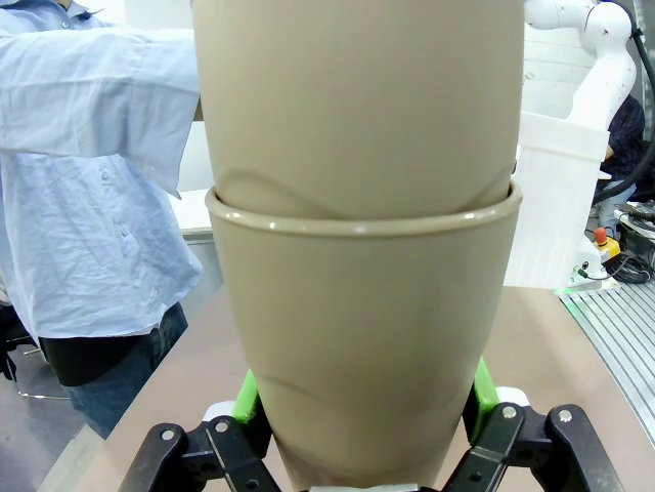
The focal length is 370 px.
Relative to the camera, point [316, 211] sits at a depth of 6 cm.
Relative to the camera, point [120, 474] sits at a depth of 30 cm.
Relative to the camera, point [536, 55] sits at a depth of 271 cm.
